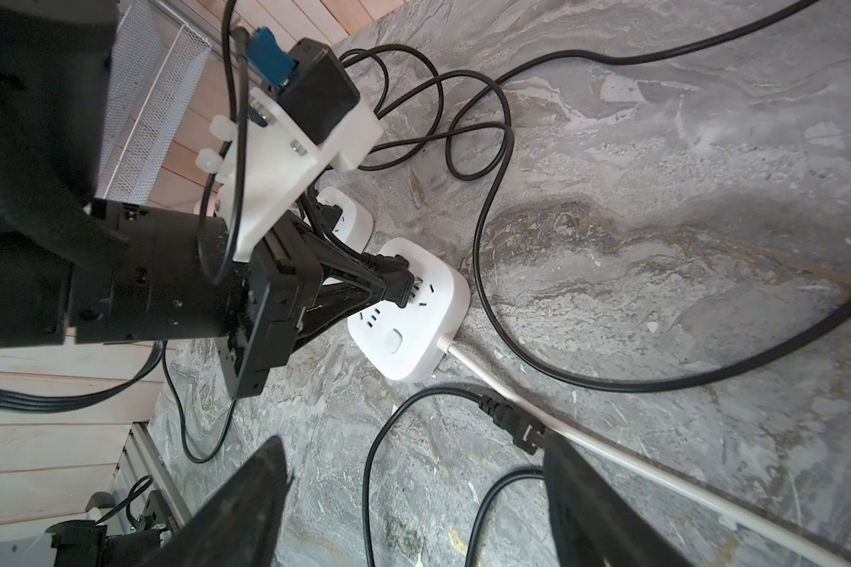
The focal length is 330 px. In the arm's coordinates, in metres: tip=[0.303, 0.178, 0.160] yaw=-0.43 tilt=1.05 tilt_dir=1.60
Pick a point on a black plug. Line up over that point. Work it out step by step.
Black plug: pixel (526, 429)
Where the gripper would land: (568, 442)
Offset right in the picture ≈ -0.016 m
Offset up in the picture ≈ 0.006 m
Picture right, in the arm's axes = (cos(yaw), sin(yaw)) = (cos(-0.43), sin(-0.43)) = (0.909, -0.417)
Picture up, in the arm's axes = (-sin(yaw), cos(yaw)) = (0.417, 0.909)
Move = offset right × picture right + offset up × picture up = -0.016 × (0.909, -0.417) + 0.006 × (0.417, 0.909) = (-0.012, 0.012) m
New position = tip + move = (0.303, 0.178) + (-0.012, 0.012) = (0.291, 0.190) m
Distance to move = √((-0.012)² + 0.012²) = 0.017 m
Lined up already (within 0.02 m)? 0.017 < 0.02, so yes
